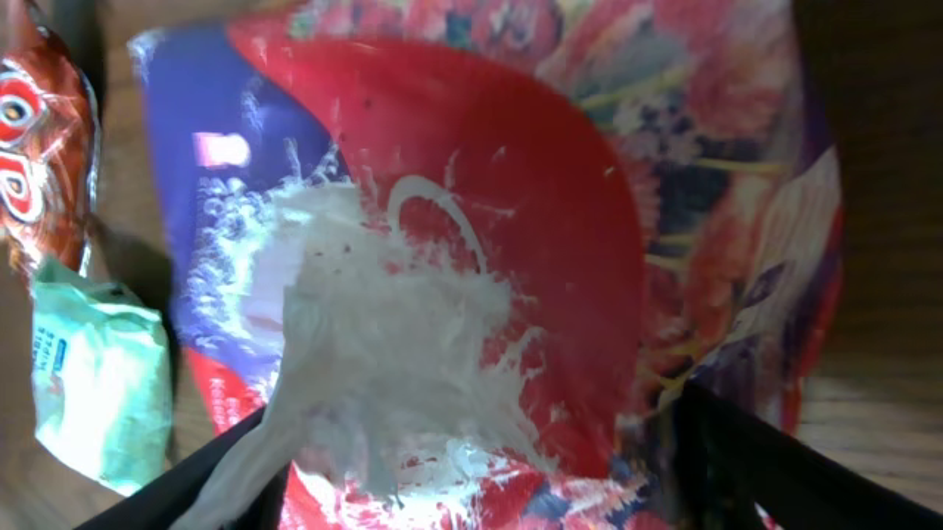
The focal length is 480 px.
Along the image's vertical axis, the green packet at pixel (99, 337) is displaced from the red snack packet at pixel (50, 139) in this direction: down.
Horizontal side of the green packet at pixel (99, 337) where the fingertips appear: right
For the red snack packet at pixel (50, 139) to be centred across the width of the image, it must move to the right.
